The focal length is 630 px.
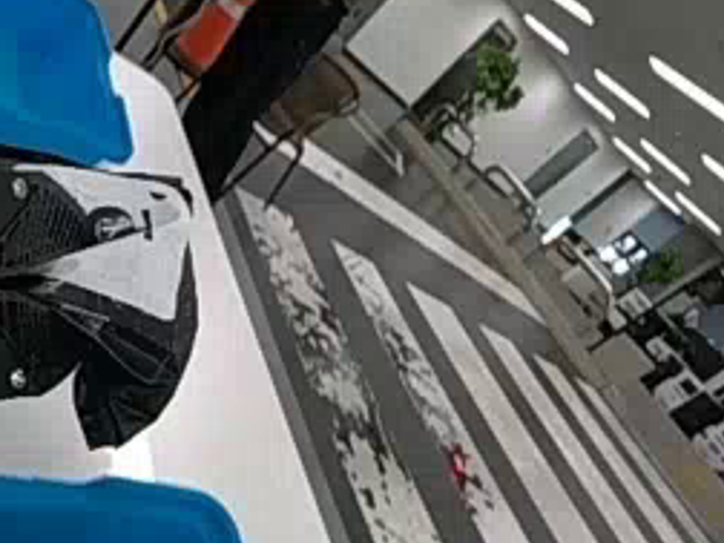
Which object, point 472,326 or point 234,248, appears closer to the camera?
point 234,248

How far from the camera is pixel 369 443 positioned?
2248 mm

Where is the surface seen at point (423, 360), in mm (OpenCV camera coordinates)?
(306, 459, 3261)

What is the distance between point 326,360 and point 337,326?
32.0 cm

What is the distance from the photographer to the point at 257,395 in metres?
0.55

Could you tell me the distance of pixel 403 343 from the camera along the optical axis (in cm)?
320.1

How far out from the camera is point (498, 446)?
319.1cm

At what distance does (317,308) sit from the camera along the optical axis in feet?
8.89

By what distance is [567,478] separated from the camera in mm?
3698

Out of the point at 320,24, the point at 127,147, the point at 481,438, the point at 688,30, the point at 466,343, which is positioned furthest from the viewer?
the point at 688,30

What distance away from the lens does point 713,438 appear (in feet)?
26.41

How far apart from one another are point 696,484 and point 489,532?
4593mm

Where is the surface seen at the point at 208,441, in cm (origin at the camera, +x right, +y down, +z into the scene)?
(-11.8, 13.0, 46.4)

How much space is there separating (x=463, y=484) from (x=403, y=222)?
9.497ft

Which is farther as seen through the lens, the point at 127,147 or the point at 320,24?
the point at 320,24

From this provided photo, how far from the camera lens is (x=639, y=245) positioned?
10003 millimetres

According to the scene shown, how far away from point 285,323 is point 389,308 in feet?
3.69
